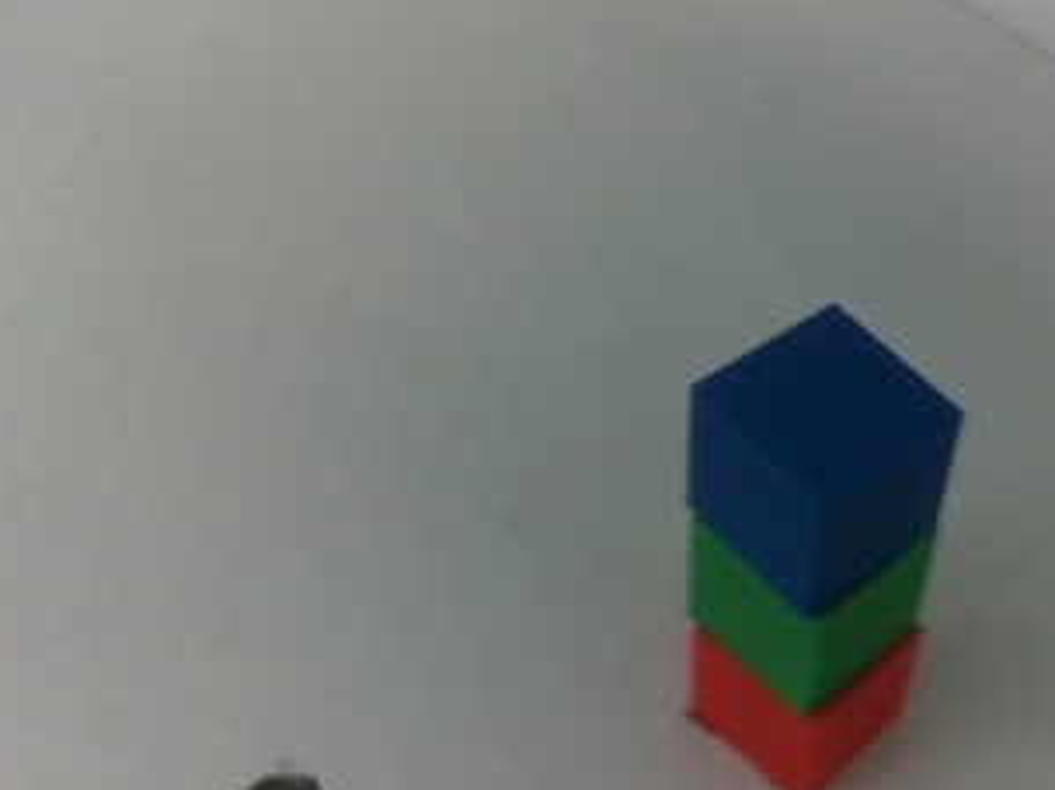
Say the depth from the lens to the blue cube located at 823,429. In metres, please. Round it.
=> ~0.39 metres
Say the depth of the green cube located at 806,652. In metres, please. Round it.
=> ~0.43 metres
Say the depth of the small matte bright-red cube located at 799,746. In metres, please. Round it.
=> ~0.47 metres
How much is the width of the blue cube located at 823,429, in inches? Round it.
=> ~3 inches
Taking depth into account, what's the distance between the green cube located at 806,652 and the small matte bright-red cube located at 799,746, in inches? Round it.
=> ~2 inches
